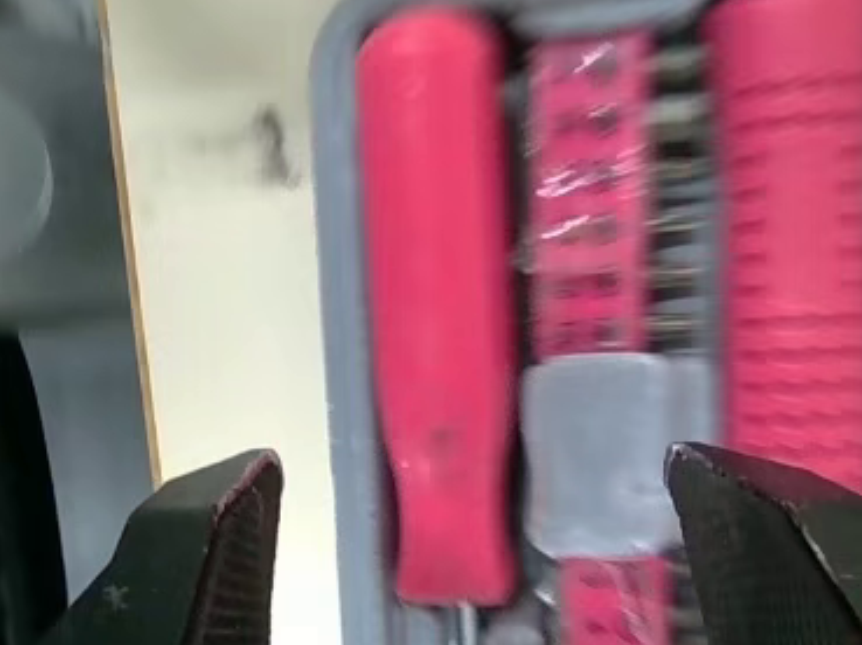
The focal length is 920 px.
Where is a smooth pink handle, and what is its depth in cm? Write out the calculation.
Pixel: (431, 64)
Edges: (424, 7), (462, 602)
Size in the image = sqrt((462 - 424)**2 + (602 - 7)**2) = 596 px
True size ~ 9.2 cm
Distance from the camera = focal length * true size / size in the image = 920 * 9.2 / 596 = 14.2 cm
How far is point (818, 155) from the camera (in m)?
0.128
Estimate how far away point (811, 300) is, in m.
0.130
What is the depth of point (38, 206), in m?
0.268
